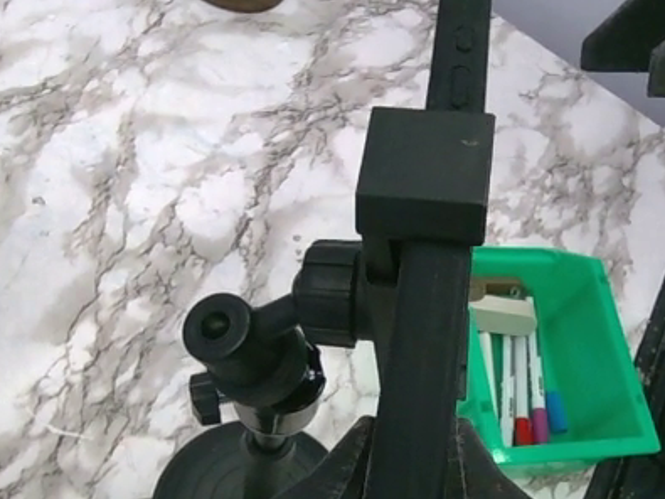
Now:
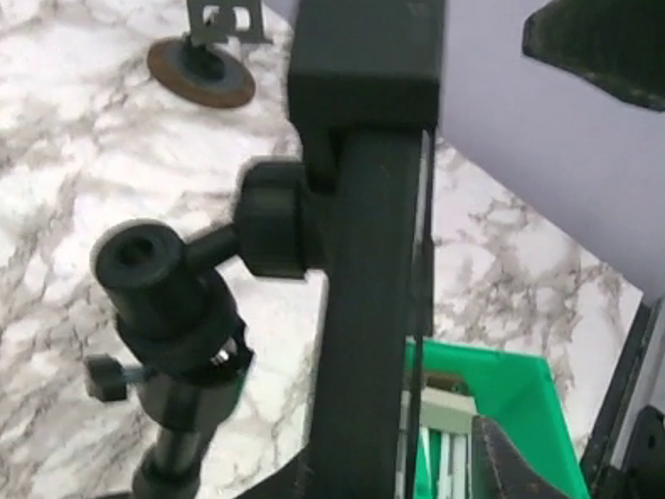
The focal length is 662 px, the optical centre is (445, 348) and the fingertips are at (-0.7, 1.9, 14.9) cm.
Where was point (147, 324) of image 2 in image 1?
[232, 375]
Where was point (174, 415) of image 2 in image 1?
[264, 425]
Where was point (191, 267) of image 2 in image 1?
[260, 336]
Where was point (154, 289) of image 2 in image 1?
[233, 353]
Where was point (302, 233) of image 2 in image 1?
[355, 309]
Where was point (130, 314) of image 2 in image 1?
[218, 370]
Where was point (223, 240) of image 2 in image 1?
[285, 313]
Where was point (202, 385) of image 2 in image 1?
[285, 412]
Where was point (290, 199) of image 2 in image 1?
[346, 281]
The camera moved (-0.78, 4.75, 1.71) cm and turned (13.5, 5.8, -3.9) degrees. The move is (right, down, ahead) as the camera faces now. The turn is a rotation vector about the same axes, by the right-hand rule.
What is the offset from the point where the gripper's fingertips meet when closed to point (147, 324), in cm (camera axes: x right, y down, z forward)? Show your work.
In image 1: (232, 375)
Lens distortion: small
With the camera's turn undone = (232, 375) rotated by (-13.5, -5.8, 3.9) degrees = (139, 522)
Parallax in y = 522 - 324 = 198 px
Pixels from centre = 522 - 348 = 174 px
Depth = (focal length × move down - pixels from centre × move ahead) / parallax = (662 × 4.75 - 174 × 1.71) / 198 = (3144.5 - 297.54) / 198 = 2846.96 / 198 = 14.4 cm
Right of the camera = (x - centre x) × depth / focal length = (147 - 445) × 14.4 / 662 = -6.5 cm
Down from the camera = (y - centre y) × depth / focal length = (324 - 348) × 14.4 / 662 = -0.5 cm
From the fingertips = (right, down, depth) - fingertips = (-6.5, -0.5, 14.4) - (-0.7, 1.9, 14.9) = (-5.8, -2.4, -0.5) cm
Is that point where the fingertips would close? no
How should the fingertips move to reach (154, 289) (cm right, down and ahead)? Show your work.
In image 1: (233, 353)
Lens distortion: small
With the camera's turn undone = (233, 353) rotated by (-13.5, -5.8, 3.9) degrees = (143, 498)
Parallax in y = 498 - 289 = 209 px
Pixels from centre = 498 - 348 = 150 px
Depth = (focal length × move down - pixels from centre × move ahead) / parallax = (662 × 4.75 - 150 × 1.71) / 209 = (3144.5 - 256.5) / 209 = 2888 / 209 = 13.8 cm
Right of the camera = (x - centre x) × depth / focal length = (154 - 445) × 13.8 / 662 = -6.1 cm
Down from the camera = (y - centre y) × depth / focal length = (289 - 348) × 13.8 / 662 = -1.2 cm
From the fingertips = (right, down, depth) - fingertips = (-6.1, -1.2, 13.8) - (-0.7, 1.9, 14.9) = (-5.4, -3.1, -1.1) cm
Is that point where the fingertips would close? no
